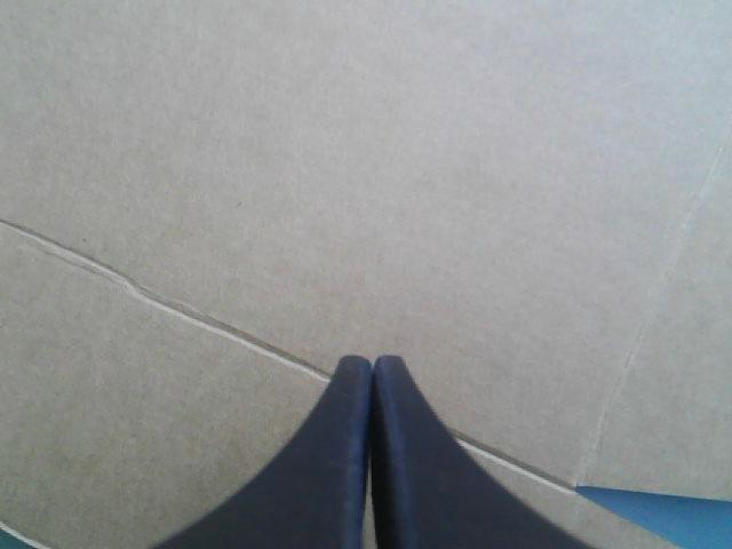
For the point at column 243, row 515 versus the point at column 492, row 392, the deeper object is the point at column 492, row 392.
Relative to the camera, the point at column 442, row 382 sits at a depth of 21.3 cm.
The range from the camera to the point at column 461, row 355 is 21.6 cm.
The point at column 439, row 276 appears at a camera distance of 22.4 cm.
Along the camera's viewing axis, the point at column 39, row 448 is 20.5 cm out.
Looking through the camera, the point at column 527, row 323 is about 22.0 cm away.
